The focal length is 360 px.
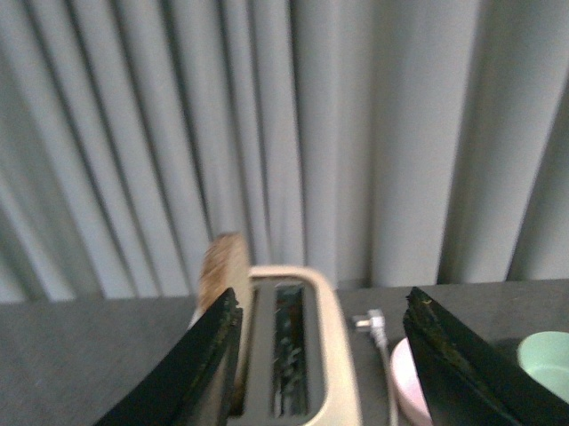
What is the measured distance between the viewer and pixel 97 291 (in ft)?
1.842

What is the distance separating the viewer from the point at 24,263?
0.527 m

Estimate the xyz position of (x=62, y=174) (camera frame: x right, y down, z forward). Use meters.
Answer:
(-0.269, -0.053, 0.428)

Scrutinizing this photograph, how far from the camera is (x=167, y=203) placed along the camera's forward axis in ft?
1.562

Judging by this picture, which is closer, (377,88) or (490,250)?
(377,88)

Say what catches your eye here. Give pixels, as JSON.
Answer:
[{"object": "toaster", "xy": [293, 356]}]

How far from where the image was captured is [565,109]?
0.446 metres

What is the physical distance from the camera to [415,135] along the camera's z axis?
18.43 inches

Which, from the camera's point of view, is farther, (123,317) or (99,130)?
(123,317)

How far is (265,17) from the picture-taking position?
1.211 feet

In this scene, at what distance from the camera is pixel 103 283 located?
0.541 meters

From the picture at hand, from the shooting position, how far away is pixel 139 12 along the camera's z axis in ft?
1.220

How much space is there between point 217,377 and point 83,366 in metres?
0.467

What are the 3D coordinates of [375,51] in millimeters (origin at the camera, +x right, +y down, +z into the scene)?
(108, -198, 416)

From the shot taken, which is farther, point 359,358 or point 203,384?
point 359,358

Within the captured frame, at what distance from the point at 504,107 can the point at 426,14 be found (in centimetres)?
15.9

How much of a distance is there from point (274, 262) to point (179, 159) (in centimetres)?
21.5

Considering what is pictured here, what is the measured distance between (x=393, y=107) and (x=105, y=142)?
0.367m
